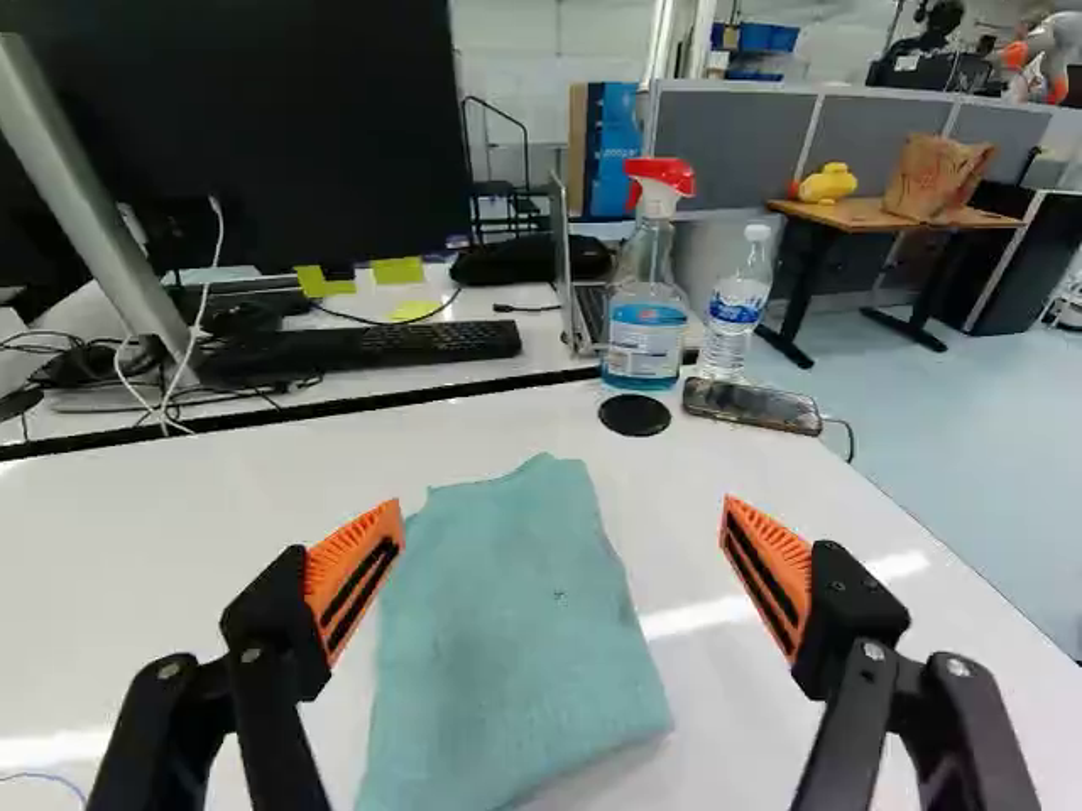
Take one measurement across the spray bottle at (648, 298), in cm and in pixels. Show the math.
True size ≈ 25.9 cm
Edge pixels: (639, 389), (664, 159)
Size in pixels = √((664 − 639)² + (389 − 159)²) = 231 px
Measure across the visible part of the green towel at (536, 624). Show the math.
True size ≈ 17.8 cm
Edge pixels: (378, 678), (628, 594)
Size in pixels = √((628 − 378)² + (678 − 594)²) = 264 px
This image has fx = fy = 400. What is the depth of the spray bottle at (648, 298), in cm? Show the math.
Distance = focal length × true size ÷ size in pixels = 400 × 25.9 ÷ 231 = 44.8 cm
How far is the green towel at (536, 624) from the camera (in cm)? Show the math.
Distance = focal length × true size ÷ size in pixels = 400 × 17.8 ÷ 264 = 27.0 cm
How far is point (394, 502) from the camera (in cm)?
17.8
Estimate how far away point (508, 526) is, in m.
0.345
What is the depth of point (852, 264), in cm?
227.2
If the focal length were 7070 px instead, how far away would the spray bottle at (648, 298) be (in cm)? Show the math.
Distance = focal length × true size ÷ size in pixels = 7070 × 25.9 ÷ 231 = 792.7 cm
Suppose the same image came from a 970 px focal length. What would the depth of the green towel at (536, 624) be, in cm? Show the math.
Distance = focal length × true size ÷ size in pixels = 970 × 17.8 ÷ 264 = 65.4 cm
